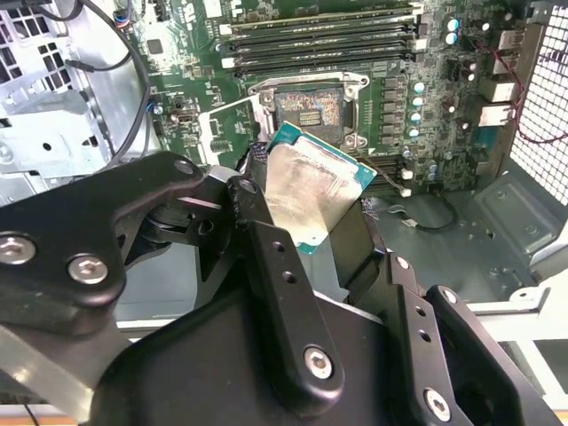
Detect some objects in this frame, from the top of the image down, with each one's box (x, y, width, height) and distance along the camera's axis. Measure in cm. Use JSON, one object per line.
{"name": "green motherboard", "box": [128, 0, 395, 193], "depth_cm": 29.6}
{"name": "red wire", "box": [470, 42, 98, 103], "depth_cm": 27.1}
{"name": "black cable", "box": [66, 51, 65, 22], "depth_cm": 29.6}
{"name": "black cable", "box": [414, 193, 45, 40], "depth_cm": 32.1}

